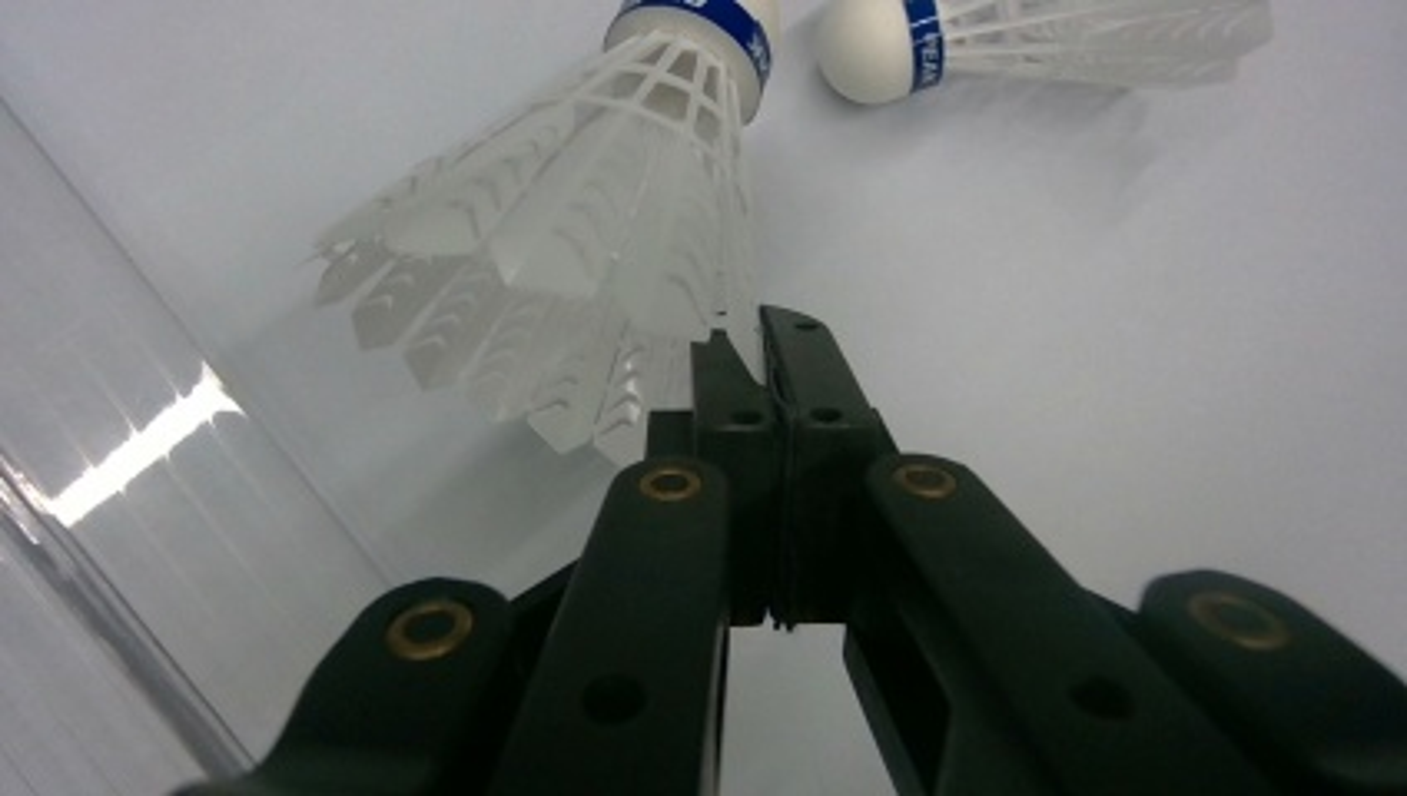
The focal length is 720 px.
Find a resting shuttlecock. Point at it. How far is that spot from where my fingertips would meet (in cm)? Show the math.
Where the fingertips would meet: at (769, 439), depth ≈ 11.2 cm
Resting shuttlecock: at (890, 41), depth ≈ 14.7 cm
Forward = object depth - fingertip depth = 14.7 - 11.2 = 3.5 cm
Right of the fingertips ≈ 2.8 cm
Down from the fingertips ≈ -8.0 cm
Straight-line distance = √(forward² + right² + down²) = √(3.5² + 2.8² + (-8.0)²) = 9.2 cm
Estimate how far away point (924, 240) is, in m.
0.166
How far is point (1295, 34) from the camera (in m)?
0.183
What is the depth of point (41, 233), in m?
0.145
